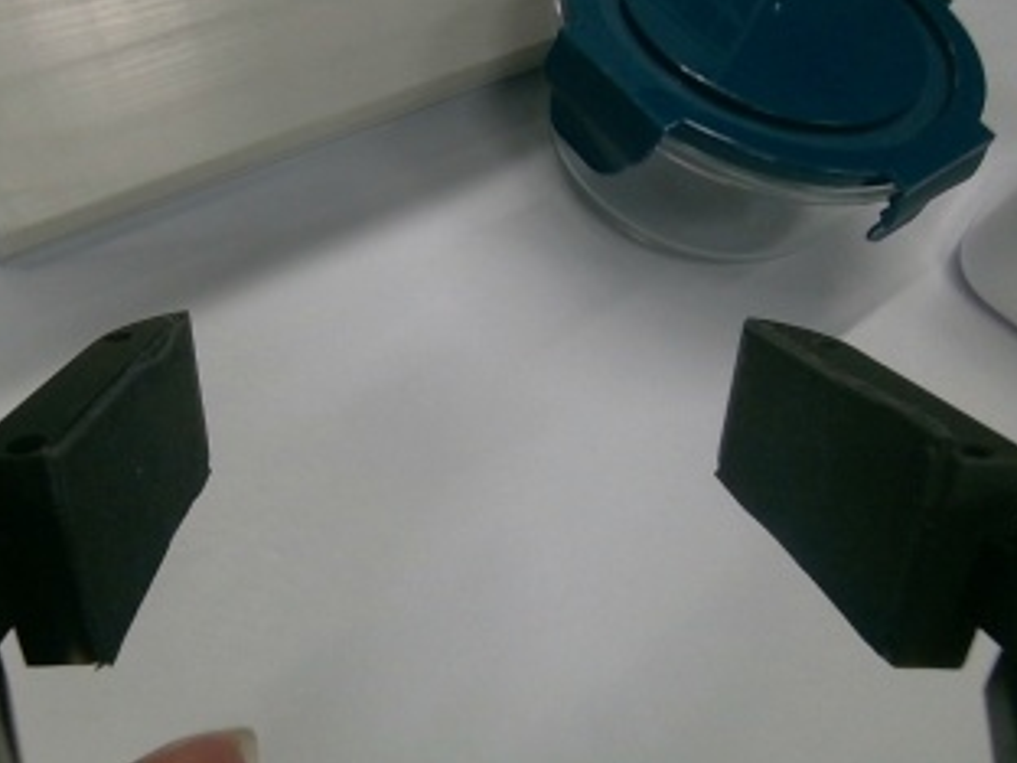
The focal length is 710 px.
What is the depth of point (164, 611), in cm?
18.9
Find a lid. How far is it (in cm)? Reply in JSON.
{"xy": [813, 79], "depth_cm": 22.5}
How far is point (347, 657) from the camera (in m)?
0.189
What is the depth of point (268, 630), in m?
0.190
